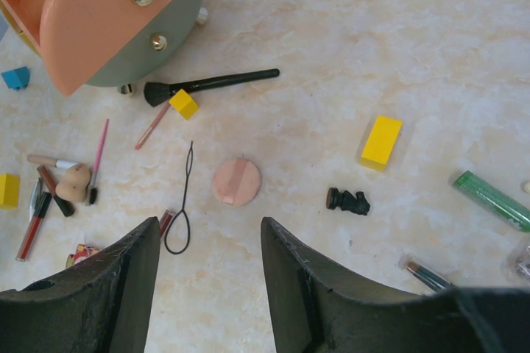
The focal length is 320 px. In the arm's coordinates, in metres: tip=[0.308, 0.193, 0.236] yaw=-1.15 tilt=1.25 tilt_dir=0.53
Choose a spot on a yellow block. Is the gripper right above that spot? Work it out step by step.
Yellow block: pixel (386, 129)
Spot straight below the gripper: (279, 265)
Gap right in the picture ≈ 0.123 m
Gap up in the picture ≈ 0.128 m
Picture right, in the arm's axes = (cos(yaw), sin(yaw)) = (cos(-1.15), sin(-1.15)) = (0.408, -0.913)
Picture up, in the arm's axes = (-sin(yaw), cos(yaw)) = (0.913, 0.408)
Move = gap right × picture right + gap up × picture up = 0.123 × (0.408, -0.913) + 0.128 × (0.913, 0.408) = (0.167, -0.060) m
Target = tip + move = (0.308, 0.193) + (0.167, -0.060) = (0.475, 0.133) m
Distance to move = √(0.167² + (-0.060)²) = 0.177 m
Lined up (within 0.02 m)? 0.177 ≥ 0.02, so no
